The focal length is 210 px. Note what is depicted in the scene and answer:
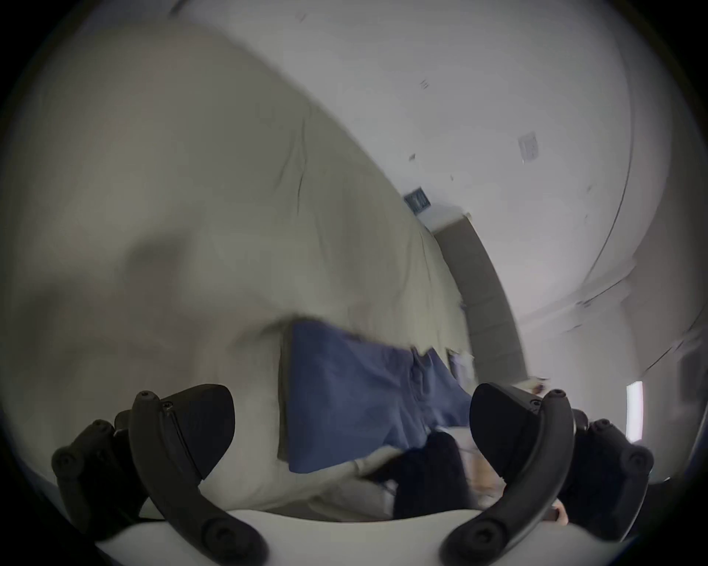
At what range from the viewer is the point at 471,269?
1073mm

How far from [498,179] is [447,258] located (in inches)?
30.43

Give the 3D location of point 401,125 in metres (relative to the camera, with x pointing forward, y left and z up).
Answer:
(0.912, -0.257, 0.867)

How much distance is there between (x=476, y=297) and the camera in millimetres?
1003

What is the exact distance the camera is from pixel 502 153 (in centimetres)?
94.6

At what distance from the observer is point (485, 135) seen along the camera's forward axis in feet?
2.839

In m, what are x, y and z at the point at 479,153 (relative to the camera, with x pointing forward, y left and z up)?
(0.991, -0.784, 0.819)

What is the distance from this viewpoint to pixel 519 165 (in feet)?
3.228

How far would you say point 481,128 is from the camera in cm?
82.3

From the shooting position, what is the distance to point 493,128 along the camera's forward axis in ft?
2.624

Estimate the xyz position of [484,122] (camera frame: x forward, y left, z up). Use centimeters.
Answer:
(78.1, -72.2, 89.9)

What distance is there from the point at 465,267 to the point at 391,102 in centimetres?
98.6

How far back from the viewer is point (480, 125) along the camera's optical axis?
0.811 metres

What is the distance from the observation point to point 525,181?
109.1cm
